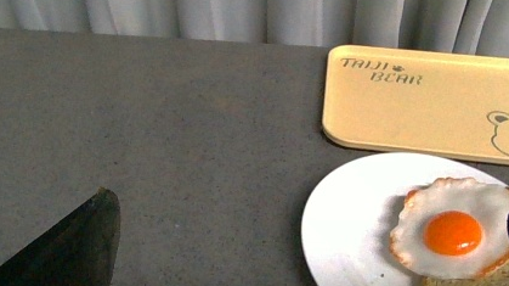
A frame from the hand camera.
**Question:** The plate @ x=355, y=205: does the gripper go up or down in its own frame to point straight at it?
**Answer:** Down.

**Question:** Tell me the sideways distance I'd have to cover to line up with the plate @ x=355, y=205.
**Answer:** 6.7 cm right.

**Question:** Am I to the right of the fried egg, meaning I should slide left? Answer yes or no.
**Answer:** No.

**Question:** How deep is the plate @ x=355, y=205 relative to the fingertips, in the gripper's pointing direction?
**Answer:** 24.0 cm.

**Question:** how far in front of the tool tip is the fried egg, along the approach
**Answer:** 17.5 cm.

